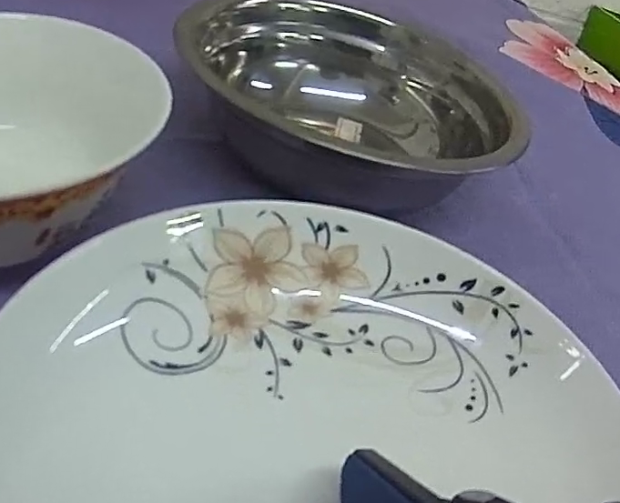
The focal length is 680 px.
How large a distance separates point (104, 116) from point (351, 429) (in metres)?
0.13

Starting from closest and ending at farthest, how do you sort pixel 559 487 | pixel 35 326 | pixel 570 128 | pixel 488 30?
pixel 35 326
pixel 559 487
pixel 570 128
pixel 488 30

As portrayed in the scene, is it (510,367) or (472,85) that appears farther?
(472,85)

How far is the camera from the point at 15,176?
212 mm

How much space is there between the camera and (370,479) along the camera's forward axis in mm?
135

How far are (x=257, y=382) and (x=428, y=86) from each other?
6.92 inches

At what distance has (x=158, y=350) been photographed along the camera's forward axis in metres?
0.17

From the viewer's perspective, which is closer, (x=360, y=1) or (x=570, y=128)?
(x=570, y=128)

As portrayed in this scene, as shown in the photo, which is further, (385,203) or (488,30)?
(488,30)

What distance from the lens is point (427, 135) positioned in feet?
0.93

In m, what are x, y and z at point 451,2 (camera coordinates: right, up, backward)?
(0.126, 0.210, -0.544)

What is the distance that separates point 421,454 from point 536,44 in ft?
1.44

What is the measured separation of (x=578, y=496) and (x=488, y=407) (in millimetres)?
39

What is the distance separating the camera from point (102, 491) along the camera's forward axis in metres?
0.14

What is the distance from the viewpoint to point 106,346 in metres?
0.17

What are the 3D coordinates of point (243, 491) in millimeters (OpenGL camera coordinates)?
(-15, -58, -158)

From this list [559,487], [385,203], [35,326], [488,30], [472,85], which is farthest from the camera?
[488,30]

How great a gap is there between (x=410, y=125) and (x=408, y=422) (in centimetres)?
14.8

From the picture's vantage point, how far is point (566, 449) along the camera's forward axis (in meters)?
0.18

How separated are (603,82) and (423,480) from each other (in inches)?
16.88

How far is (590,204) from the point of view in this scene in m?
0.33

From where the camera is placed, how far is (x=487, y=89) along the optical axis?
0.29 m

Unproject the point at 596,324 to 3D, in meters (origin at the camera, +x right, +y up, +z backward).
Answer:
(0.117, -0.027, -0.256)
